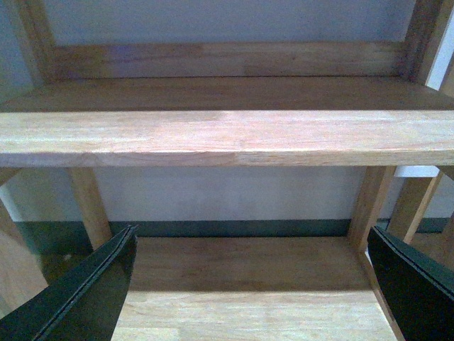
How far forward until the jaws are level with the shelf board at <227, 138>? Looks like 19.2 centimeters.
